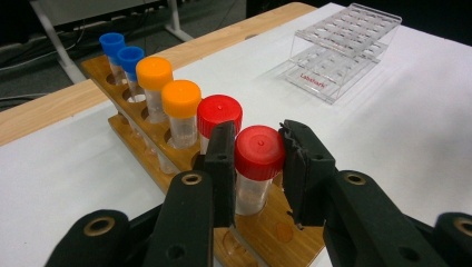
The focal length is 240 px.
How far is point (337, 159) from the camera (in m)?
0.259
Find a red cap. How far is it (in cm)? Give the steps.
Pixel: (259, 152)
Edges: (259, 126), (259, 180)
Span in the image = 180 - 126 = 54 px
Actual span ≈ 2.1 cm
Distance = focal length · actual span / span in the image = 240 · 2.1 / 54 = 9.3 cm
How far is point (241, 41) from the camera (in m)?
0.478
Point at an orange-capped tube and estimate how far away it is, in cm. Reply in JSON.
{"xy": [180, 91], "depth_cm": 12.8}
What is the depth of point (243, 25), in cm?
53.3
